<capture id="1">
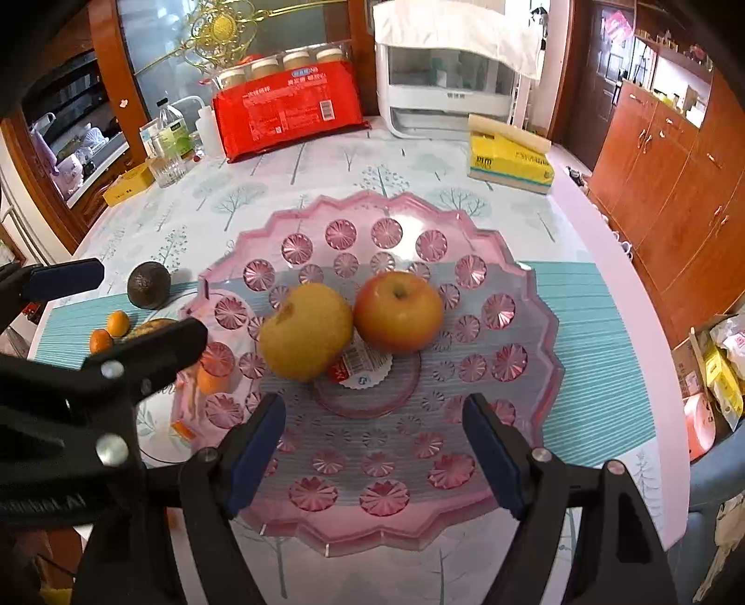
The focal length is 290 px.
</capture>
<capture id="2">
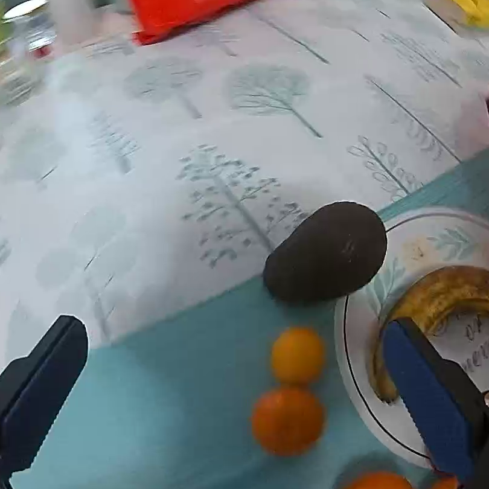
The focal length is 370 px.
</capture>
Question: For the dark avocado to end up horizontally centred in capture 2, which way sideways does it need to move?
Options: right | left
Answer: left

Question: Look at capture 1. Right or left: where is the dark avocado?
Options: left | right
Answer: left

